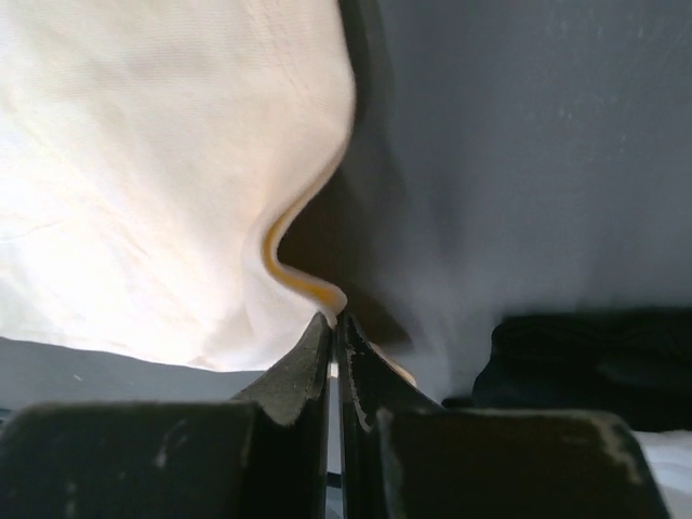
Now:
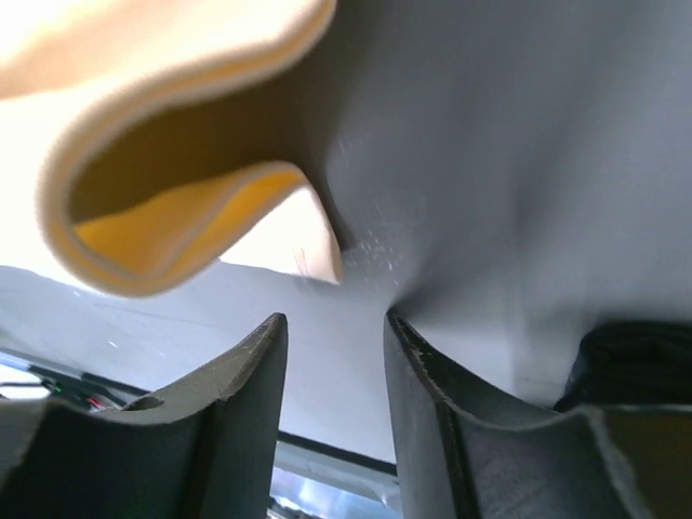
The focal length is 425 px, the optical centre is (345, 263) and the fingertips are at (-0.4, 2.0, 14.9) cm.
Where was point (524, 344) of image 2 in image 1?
[455, 342]
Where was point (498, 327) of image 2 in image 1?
[437, 333]
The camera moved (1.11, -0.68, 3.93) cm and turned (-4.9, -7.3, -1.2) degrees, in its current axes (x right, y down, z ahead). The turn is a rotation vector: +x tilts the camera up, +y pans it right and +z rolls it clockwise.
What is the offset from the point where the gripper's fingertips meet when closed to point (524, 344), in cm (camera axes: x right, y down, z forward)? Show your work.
In image 1: (455, 342)
Lens distortion: small
Corrected for the turn = (455, 342) rotated by (4.9, 7.3, 1.2) degrees = (512, 310)
Shift in y = 310 - 344 = -34 px
Pixels from centre = 310 - 263 = 47 px
Depth = (focal length * move down - pixels from centre * move ahead) / shift = (425 * (-0.68) - 47 * 3.93) / (-34) = (-289 - 184.71) / (-34) = -473.71 / (-34) = 13.9 cm
Right of the camera = (x - centre x) * depth / focal length = (524 - 345) * 13.9 / 425 = 5.9 cm
Down from the camera = (y - centre y) * depth / focal length = (344 - 263) * 13.9 / 425 = 2.6 cm
From the fingertips = (right, down, depth) - fingertips = (5.9, 2.6, 13.9) - (-0.4, 2.0, 14.9) = (6.3, 0.6, -1.0) cm
Between the fingers? no
